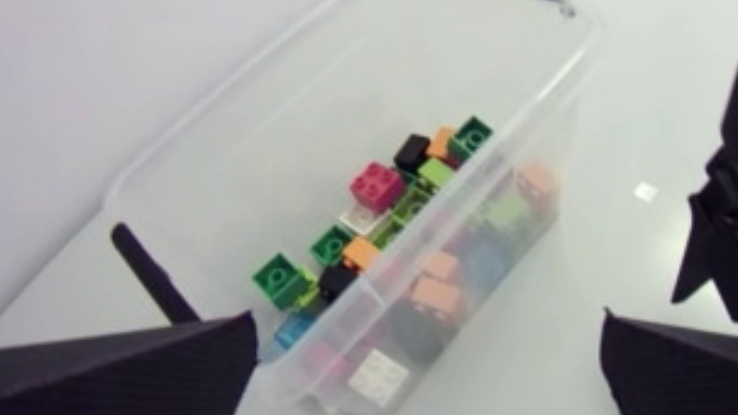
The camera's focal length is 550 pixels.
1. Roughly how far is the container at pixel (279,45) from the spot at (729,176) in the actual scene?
11.6 inches
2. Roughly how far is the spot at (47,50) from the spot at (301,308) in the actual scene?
14.6 inches
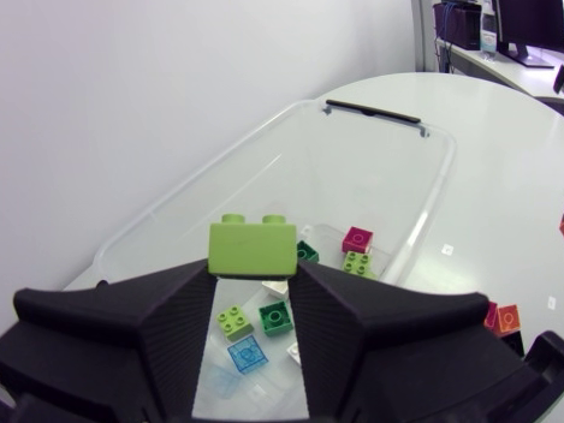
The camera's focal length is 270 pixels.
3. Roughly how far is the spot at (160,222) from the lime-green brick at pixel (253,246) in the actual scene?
6.1 inches
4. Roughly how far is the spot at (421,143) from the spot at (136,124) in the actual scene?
17.1 inches
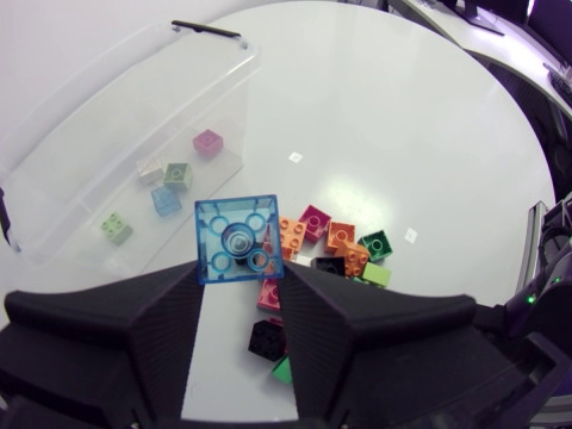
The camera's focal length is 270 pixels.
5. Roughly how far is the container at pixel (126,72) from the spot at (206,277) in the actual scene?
12.2 inches
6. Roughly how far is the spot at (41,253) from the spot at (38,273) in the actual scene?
10.2 inches
